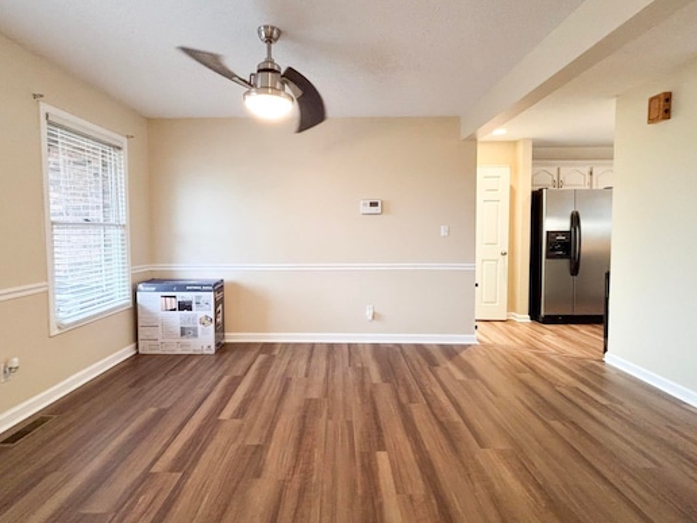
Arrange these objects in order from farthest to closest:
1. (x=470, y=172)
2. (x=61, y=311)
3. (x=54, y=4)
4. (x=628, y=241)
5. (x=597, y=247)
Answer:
1. (x=597, y=247)
2. (x=470, y=172)
3. (x=628, y=241)
4. (x=61, y=311)
5. (x=54, y=4)

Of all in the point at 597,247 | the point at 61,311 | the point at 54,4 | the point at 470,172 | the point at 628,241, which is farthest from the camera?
the point at 597,247

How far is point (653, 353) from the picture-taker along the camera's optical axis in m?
2.98

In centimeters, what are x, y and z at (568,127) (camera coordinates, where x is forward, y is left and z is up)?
(420, -261, 161)

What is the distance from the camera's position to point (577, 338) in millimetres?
4313

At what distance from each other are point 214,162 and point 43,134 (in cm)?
157

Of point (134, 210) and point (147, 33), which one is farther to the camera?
point (134, 210)

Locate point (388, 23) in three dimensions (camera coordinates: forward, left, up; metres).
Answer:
(1.97, -0.23, 1.40)

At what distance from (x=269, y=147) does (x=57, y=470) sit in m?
3.13

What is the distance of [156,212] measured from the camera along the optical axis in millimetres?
3789

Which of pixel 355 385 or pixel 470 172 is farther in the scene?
pixel 470 172

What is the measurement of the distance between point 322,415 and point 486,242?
3654mm

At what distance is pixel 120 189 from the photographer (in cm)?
329

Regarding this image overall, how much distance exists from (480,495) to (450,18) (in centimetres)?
249

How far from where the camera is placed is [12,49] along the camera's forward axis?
6.83 feet

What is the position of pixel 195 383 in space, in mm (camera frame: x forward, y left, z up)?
(2857, 1271, -991)

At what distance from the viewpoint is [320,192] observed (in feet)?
12.5

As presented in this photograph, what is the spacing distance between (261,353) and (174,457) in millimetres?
1672

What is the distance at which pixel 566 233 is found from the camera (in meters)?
4.84

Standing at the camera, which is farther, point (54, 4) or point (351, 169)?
point (351, 169)

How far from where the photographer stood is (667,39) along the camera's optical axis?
220 centimetres

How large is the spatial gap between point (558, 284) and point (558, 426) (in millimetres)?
3049

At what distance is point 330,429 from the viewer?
2222mm
